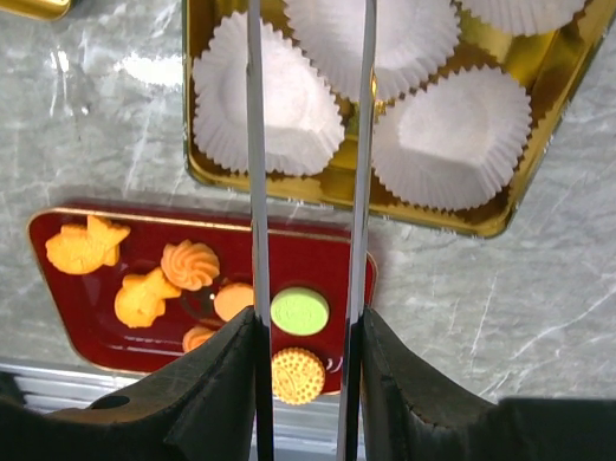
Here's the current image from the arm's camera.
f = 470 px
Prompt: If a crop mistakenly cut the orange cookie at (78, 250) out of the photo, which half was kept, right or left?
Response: right

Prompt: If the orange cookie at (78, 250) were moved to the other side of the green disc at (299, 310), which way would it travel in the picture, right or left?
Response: right

